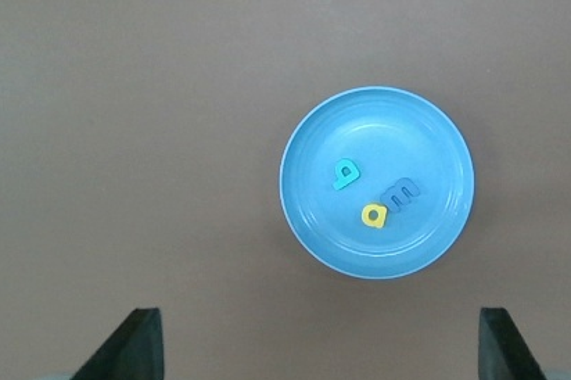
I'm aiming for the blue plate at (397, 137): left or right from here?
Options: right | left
right
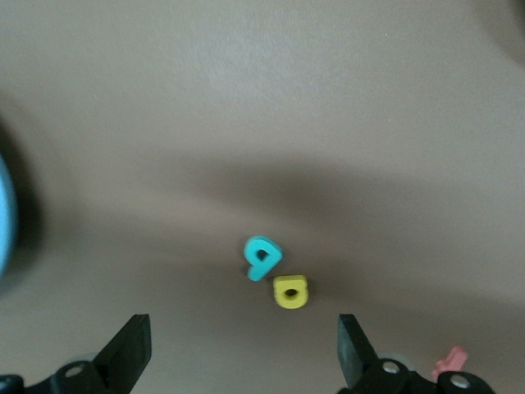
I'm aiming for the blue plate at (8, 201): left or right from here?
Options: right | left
left
